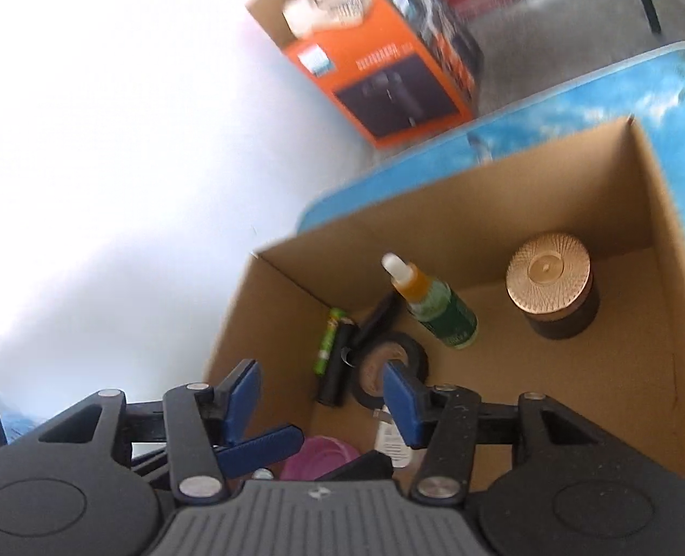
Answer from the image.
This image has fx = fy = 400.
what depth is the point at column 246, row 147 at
Approx. 114.6 centimetres
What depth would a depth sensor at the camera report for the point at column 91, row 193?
Approx. 79.9 centimetres
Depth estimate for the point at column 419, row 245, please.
Approx. 28.6 centimetres
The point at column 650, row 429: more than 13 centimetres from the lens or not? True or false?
True
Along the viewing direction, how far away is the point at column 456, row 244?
Approx. 27.5 centimetres
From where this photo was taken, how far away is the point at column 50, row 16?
Approx. 69.4 centimetres
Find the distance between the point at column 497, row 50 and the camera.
Approx. 132.6 centimetres
